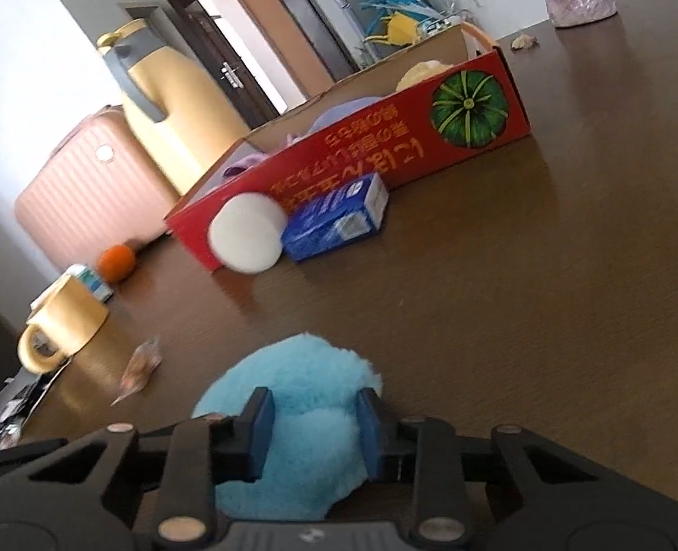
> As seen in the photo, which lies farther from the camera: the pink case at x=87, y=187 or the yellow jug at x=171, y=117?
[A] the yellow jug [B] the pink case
B
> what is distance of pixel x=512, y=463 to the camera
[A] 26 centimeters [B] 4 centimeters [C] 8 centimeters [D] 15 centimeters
C
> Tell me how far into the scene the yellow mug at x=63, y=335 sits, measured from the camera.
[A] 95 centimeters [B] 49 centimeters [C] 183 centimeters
B
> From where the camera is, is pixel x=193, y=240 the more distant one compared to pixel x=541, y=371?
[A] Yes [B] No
A
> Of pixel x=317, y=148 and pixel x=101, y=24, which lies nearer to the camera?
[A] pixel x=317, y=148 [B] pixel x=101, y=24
A
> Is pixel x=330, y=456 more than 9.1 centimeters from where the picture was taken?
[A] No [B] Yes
B
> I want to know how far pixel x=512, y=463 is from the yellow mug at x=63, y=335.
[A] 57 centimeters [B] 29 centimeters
A
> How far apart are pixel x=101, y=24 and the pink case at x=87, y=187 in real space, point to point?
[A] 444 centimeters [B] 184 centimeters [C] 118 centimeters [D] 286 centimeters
D
